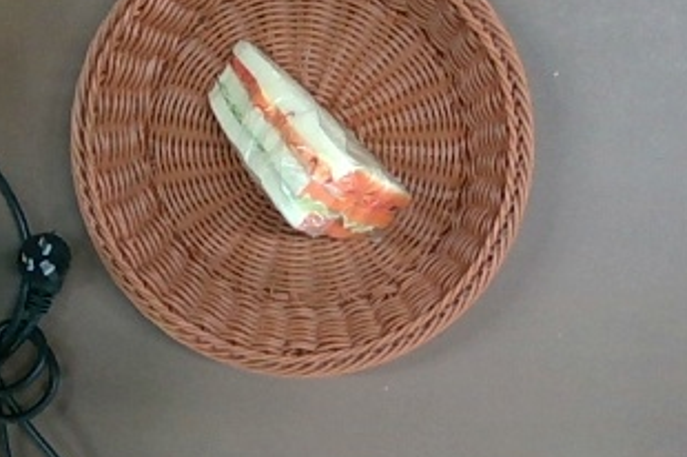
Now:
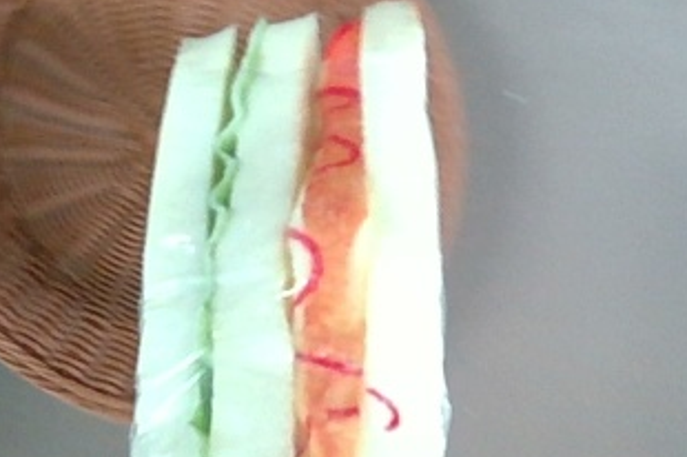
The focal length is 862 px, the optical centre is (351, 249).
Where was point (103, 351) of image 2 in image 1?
[258, 325]
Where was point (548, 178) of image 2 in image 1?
[592, 133]
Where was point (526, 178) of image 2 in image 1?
[575, 136]
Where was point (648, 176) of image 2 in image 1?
[666, 119]
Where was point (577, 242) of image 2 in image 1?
[622, 180]
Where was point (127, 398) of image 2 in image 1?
[283, 353]
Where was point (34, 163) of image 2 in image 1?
[184, 183]
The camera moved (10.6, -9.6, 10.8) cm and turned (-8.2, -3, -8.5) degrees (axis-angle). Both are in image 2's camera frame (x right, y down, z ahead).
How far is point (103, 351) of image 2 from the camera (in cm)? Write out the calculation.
Same point in image 1: (258, 325)
Lens distortion: small
With the camera's turn undone = (258, 325) rotated by (8.2, 3, 8.5) degrees = (302, 191)
Shift in x = 302 - 103 = 199 px
Pixels from centre = 302 - 351 = -49 px
Depth = (focal length × move right - pixels from centre × move ahead) / shift = (862 × 10.6 - (-49) × 10.8) / 199 = (9137.2 - (-529.2)) / 199 = 9666.4 / 199 = 48.6 cm
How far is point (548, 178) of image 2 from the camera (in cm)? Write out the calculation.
Same point in image 1: (592, 133)
Lens distortion: small
With the camera's turn undone = (592, 133) rotated by (8.2, 3, 8.5) degrees = (673, 44)
Shift in y = 44 - 178 = -134 px
Pixels from centre = 44 - 249 = -205 px
Depth = (focal length × move down - pixels from centre × move ahead) / shift = (862 × (-9.6) - (-205) × 10.8) / (-134) = (-8275.2 - (-2214)) / (-134) = -6061.2 / (-134) = 45.2 cm
